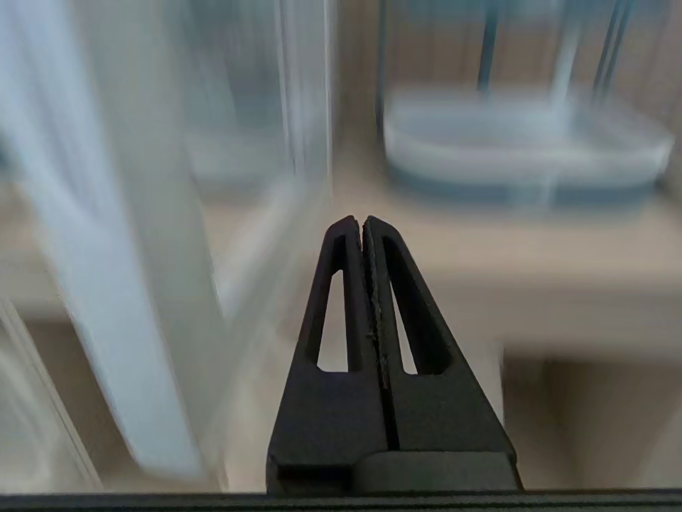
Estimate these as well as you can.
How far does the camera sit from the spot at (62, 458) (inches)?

Estimated at 31.2 inches.

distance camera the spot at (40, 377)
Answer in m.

The spot at (40, 377) sits about 0.643 meters away.

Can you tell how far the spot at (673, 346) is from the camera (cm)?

That's 50.1 centimeters.

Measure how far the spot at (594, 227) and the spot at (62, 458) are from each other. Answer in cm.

roughly 90.9 centimeters

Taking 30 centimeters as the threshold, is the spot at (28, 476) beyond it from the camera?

yes

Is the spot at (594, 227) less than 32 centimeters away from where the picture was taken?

no

